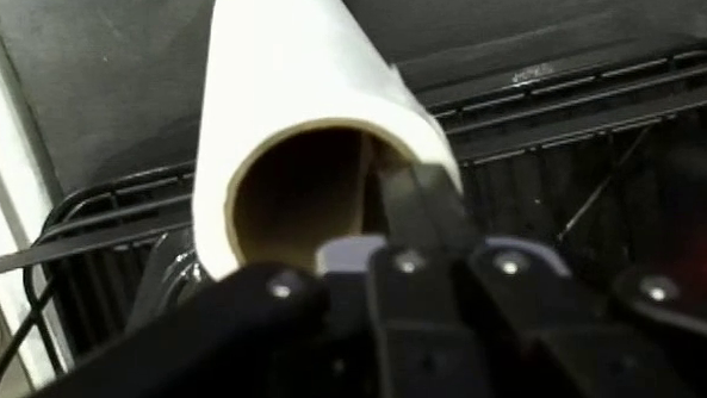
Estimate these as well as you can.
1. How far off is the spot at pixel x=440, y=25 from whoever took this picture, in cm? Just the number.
37
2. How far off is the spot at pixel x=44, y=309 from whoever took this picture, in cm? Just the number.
34
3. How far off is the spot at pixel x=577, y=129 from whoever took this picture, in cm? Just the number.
27
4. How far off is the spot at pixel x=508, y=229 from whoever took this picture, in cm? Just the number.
38
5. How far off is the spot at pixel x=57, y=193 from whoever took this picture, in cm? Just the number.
38
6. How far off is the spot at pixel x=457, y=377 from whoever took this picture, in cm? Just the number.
10
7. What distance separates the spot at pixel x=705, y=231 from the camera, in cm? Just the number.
31
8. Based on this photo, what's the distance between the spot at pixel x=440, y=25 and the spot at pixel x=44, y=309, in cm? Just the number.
20
